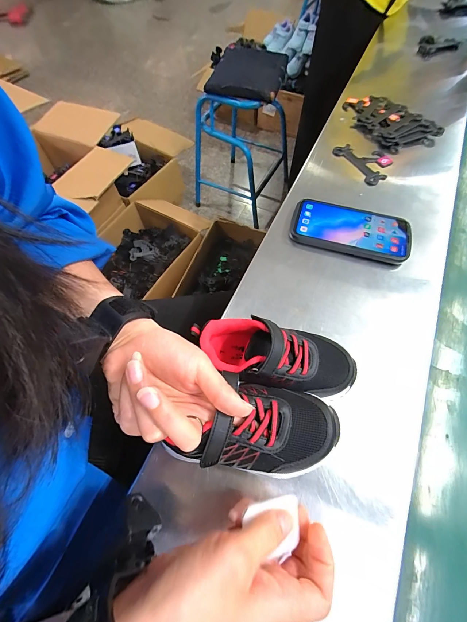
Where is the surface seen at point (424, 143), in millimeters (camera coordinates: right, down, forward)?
(348, -306, 515)

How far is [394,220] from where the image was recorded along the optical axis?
40.5 cm

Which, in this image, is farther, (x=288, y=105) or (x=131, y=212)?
(x=288, y=105)

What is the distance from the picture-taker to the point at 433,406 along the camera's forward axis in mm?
325

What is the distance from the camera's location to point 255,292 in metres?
0.370

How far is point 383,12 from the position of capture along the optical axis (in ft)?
2.357

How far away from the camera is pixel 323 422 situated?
23.1 centimetres

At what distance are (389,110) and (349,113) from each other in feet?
0.229

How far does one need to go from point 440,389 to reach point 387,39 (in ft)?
3.280

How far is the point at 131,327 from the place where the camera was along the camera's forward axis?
0.800 ft

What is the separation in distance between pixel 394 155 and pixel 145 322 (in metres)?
0.519

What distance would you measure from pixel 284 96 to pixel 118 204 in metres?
1.042

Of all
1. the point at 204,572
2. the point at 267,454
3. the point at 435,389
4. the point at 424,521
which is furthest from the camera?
the point at 435,389

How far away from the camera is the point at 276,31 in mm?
1526

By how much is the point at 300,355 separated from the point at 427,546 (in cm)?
21.4

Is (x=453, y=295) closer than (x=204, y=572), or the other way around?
(x=204, y=572)

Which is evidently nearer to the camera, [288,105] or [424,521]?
[424,521]

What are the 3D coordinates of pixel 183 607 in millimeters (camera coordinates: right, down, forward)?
(-26, 156, 149)

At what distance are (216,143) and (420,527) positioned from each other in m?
1.742

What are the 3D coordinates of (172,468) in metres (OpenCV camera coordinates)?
(-0.060, 0.154, 0.275)

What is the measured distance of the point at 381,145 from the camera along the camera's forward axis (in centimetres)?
50.2

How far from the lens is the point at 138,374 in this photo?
0.640 feet

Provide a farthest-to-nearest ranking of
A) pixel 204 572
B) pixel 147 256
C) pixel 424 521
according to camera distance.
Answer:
pixel 147 256 > pixel 424 521 > pixel 204 572
